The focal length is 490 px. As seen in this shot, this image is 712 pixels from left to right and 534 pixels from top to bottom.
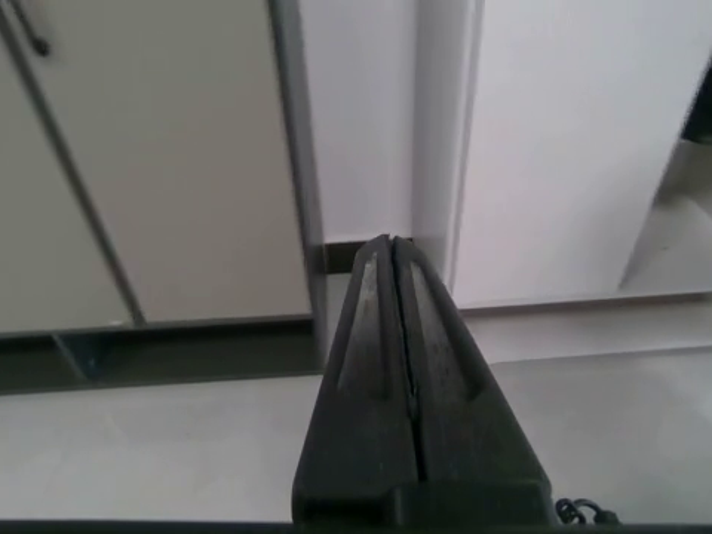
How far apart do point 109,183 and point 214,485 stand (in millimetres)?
401

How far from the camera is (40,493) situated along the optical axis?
2.045 feet

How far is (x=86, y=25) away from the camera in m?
0.440

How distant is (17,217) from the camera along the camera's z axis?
548 mm

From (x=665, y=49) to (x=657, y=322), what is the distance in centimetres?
45.7

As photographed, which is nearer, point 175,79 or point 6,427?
point 175,79

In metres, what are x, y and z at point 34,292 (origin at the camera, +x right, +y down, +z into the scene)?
(-0.411, 0.033, 0.612)

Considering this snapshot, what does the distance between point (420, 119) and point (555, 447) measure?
0.500 m

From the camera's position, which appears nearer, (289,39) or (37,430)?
(289,39)

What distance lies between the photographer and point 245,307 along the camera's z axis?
65.1 cm

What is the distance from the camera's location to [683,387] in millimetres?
717

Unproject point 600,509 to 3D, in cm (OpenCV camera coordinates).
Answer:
(30.1, 29.9, 59.1)

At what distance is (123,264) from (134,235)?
0.164ft

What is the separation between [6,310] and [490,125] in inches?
25.48

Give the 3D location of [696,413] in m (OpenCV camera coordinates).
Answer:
(0.488, 0.210, 0.689)

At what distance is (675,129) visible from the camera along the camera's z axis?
535 mm

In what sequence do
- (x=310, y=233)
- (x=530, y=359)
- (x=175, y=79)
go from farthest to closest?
(x=530, y=359)
(x=310, y=233)
(x=175, y=79)

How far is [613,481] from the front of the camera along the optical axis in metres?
0.620

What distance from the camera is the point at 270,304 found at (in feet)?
2.134

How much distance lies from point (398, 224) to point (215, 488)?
20.89 inches

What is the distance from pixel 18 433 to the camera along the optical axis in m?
0.685

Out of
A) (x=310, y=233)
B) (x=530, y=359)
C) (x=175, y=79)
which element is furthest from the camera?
(x=530, y=359)

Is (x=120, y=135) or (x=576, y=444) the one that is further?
(x=576, y=444)
